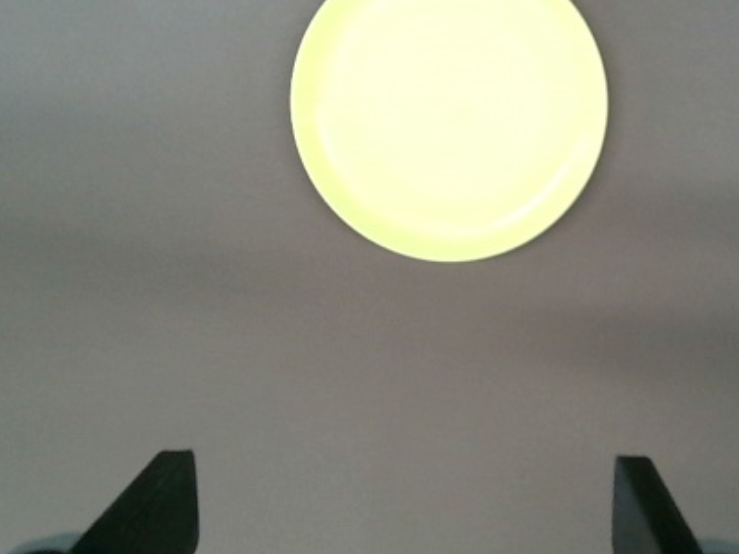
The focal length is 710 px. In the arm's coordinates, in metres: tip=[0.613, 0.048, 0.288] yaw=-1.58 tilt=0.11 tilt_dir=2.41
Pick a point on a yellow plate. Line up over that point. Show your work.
Yellow plate: pixel (450, 105)
Where the gripper would land: (471, 218)
Error right in the picture: about -0.012 m
Error up in the picture: about 0.070 m
Picture right, in the arm's axes = (cos(yaw), sin(yaw)) = (cos(-1.58), sin(-1.58)) = (-0.009, -1.000)
Picture up, in the arm's axes = (-sin(yaw), cos(yaw)) = (1.000, -0.009)
Move = error right * picture right + error up * picture up = -0.012 * (-0.009, -1.000) + 0.070 * (1.000, -0.009) = (0.070, 0.011) m
Goal = tip + move = (0.613, 0.048) + (0.070, 0.011) = (0.683, 0.059) m
Length of the move = sqrt(0.070^2 + 0.011^2) = 0.071 m
Lined up before moving (within 0.02 m)? 0.071 >= 0.02, so no
